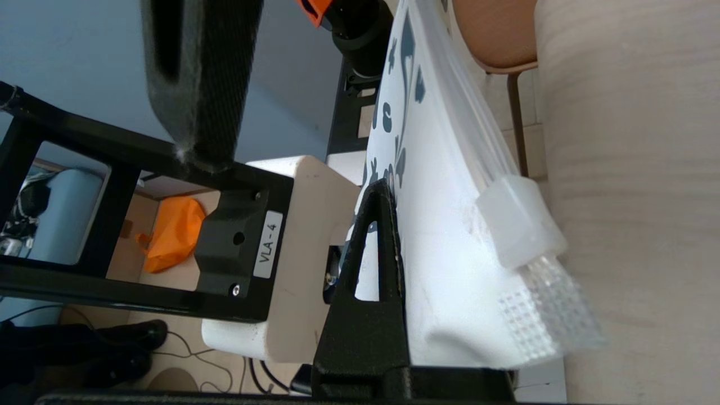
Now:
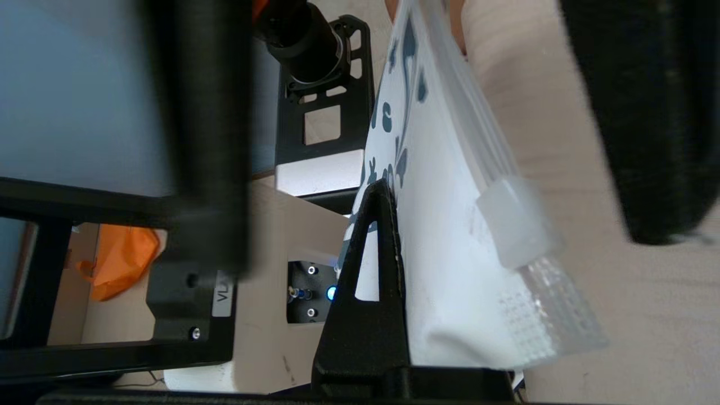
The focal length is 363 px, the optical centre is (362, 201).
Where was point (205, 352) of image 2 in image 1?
[243, 308]
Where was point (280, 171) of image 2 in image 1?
[331, 161]
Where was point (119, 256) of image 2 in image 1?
[172, 233]
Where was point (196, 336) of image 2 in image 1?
[235, 293]
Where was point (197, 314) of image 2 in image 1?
[239, 271]
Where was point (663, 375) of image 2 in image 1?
out of view
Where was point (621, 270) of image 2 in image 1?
[694, 284]
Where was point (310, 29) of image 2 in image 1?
[375, 23]
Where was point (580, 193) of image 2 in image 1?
[652, 196]
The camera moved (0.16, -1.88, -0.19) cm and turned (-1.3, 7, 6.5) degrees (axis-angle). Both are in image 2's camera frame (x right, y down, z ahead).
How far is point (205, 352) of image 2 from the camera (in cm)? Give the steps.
Match in image 1: (243, 308)
Lens distortion: small
Corrected for the turn = (243, 308) rotated by (1.3, -7, -6.5) degrees = (206, 320)
Shift in y = 320 - 352 = -32 px
Pixels from centre = 320 - 201 = 119 px
Depth = (focal length * move down - pixels from centre * move ahead) / shift = (363 * (-1.88) - 119 * (-0.19)) / (-32) = (-682.44 - (-22.61)) / (-32) = -659.83 / (-32) = 20.6 cm
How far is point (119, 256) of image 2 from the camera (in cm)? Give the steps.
Match in image 1: (172, 233)
Lens distortion: small
Corrected for the turn = (172, 233) rotated by (1.3, -7, -6.5) degrees = (117, 252)
Shift in y = 252 - 256 = -4 px, too small to triangulate
Depth: about 164.3 cm
